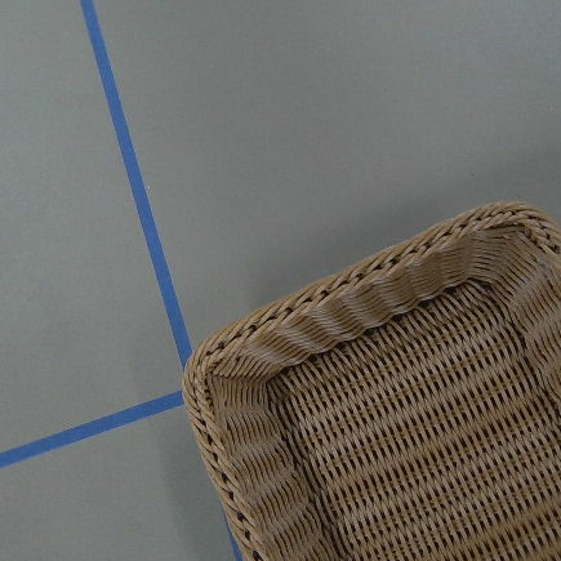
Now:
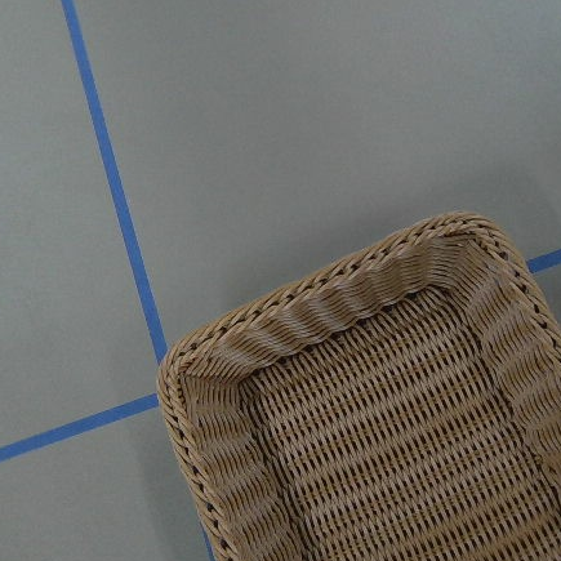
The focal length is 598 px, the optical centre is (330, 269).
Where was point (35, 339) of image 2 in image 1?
[51, 334]
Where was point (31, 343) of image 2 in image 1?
[47, 338]
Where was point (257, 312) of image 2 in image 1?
[289, 309]
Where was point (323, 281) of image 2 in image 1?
[359, 276]
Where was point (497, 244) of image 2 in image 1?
[548, 236]
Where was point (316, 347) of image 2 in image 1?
[349, 344]
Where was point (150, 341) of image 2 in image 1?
[172, 336]
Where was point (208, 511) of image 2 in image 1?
[238, 520]
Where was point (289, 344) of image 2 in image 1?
[320, 342]
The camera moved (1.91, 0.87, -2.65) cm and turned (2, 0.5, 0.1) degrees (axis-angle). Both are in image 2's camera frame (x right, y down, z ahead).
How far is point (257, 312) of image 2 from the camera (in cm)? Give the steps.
In image 1: (289, 309)
Lens distortion: small
With the camera's turn undone = (289, 309) rotated by (-2, -0.5, -0.1) degrees = (284, 330)
Disparity in x = 284 − 257 = 27 px
Pixels from centre = 284 − 330 = -46 px
Depth = (focal length × move right − pixels from centre × move ahead) / disparity = (598 × 1.91 − (-46) × (-2.65)) / 27 = (1142.18 − 121.9) / 27 = 1020.28 / 27 = 37.8 cm
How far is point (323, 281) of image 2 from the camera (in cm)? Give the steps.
In image 1: (359, 276)
Lens distortion: small
With the camera's turn undone = (359, 276) rotated by (-2, -0.5, -0.1) degrees = (354, 297)
Disparity in x = 354 − 323 = 31 px
Pixels from centre = 354 − 330 = 24 px
Depth = (focal length × move right − pixels from centre × move ahead) / disparity = (598 × 1.91 − 24 × (-2.65)) / 31 = (1142.18 − (-63.6)) / 31 = 1205.78 / 31 = 38.9 cm
